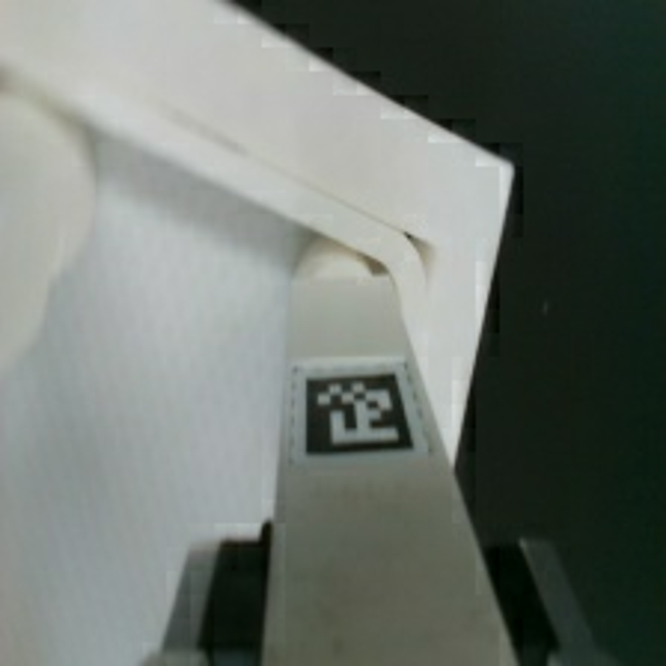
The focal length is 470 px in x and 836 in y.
Pixel (643,114) sits 7.1 inches from the camera.
Measured from the camera, pixel (257,489) is 7.3 inches away.
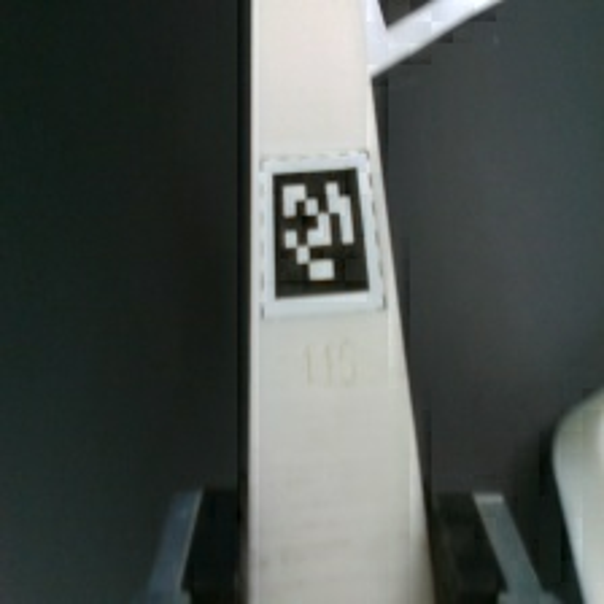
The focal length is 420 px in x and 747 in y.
Pixel (76,227) sits 7.7 inches from the camera.
Measured from the camera, pixel (513,47) is 9.1 inches away.
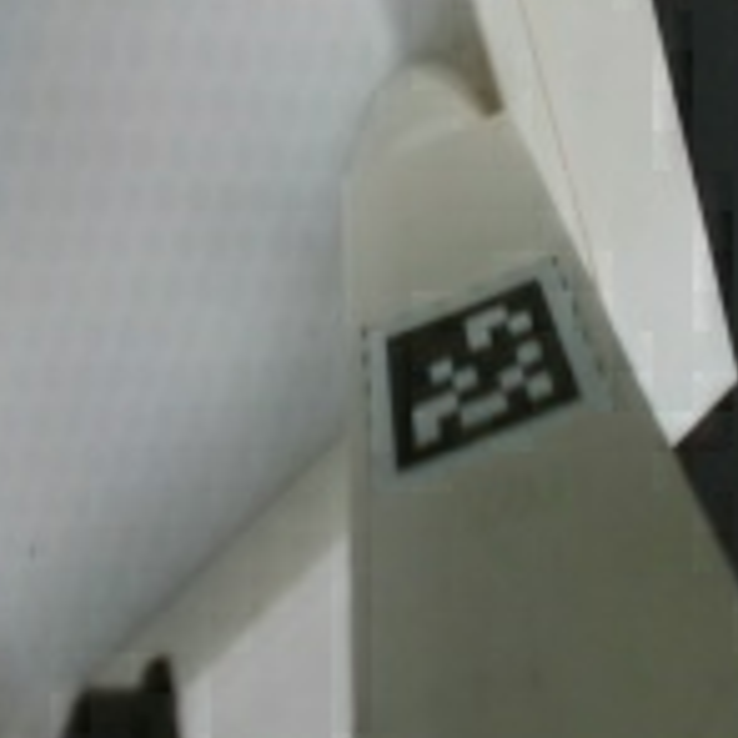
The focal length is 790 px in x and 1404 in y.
Pixel (203,519) sits 7.3 inches from the camera.
Measured from the camera, pixel (107,7) is 6.2 inches away.
